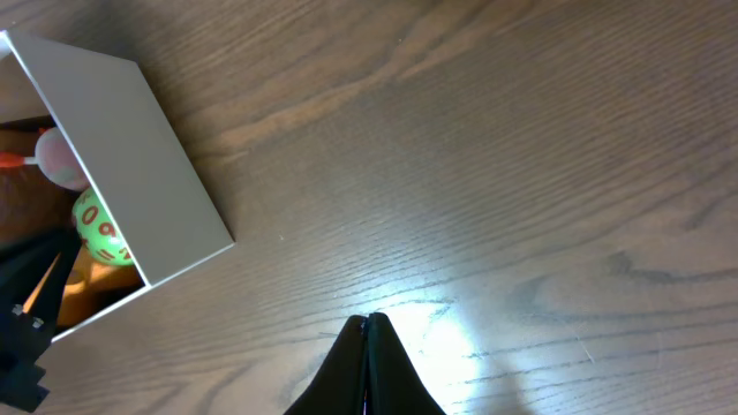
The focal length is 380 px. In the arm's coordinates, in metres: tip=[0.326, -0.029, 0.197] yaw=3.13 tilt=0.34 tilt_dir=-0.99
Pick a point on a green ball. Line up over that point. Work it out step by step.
Green ball: at (106, 247)
Where the gripper would land: (418, 212)
Error right in the picture ≈ -0.211 m
Error up in the picture ≈ -0.020 m
Picture right, in the arm's axes = (cos(yaw), sin(yaw)) = (cos(3.13), sin(3.13)) = (-1.000, 0.012)
Picture up, in the arm's axes = (-sin(yaw), cos(yaw)) = (-0.012, -1.000)
Move = error right · picture right + error up · picture up = -0.211 · (-1.000, 0.012) + (-0.020) · (-0.012, -1.000) = (0.211, 0.017) m
New position = tip + move = (0.326, -0.029) + (0.211, 0.017) = (0.537, -0.012) m
Length of the move = √(0.211² + 0.017²) = 0.212 m
Lined up to begin with (within 0.02 m)? 0.212 ≥ 0.02, so no
